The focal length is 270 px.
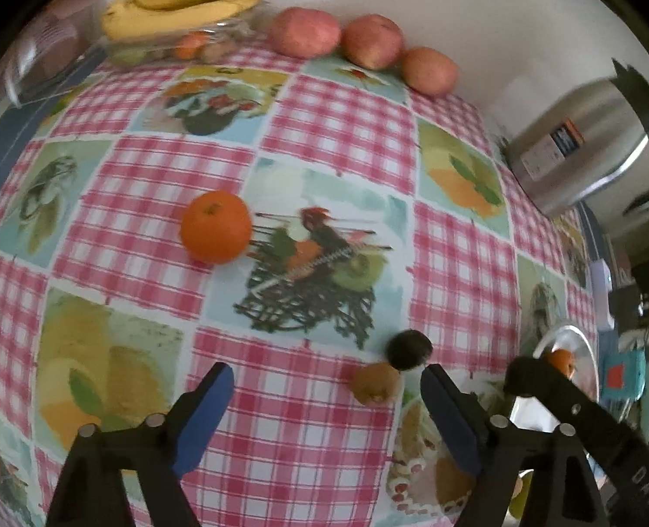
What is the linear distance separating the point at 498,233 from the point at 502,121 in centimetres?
26.3

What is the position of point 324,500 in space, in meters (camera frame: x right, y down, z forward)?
(0.000, 0.135, 0.108)

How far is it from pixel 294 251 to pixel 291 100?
143 millimetres

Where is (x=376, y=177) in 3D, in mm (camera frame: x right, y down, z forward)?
(39, -65, 191)

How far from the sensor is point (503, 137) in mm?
302

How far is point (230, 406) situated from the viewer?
11.8cm

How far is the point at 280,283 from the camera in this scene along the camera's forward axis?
0.486ft

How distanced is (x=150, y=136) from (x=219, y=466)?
230 mm

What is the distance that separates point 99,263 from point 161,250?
0.046 metres

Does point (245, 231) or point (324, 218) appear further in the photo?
point (324, 218)

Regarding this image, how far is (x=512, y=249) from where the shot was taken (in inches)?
8.34

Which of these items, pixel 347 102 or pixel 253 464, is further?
pixel 347 102

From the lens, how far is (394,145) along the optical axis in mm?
208

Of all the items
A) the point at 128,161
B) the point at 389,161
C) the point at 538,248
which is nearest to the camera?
the point at 128,161

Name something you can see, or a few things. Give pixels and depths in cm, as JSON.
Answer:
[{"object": "small brown fruit", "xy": [375, 383], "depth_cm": 12.1}]

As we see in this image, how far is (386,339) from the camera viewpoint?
15.2 centimetres

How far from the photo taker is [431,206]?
19.7cm

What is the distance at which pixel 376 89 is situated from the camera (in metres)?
0.240
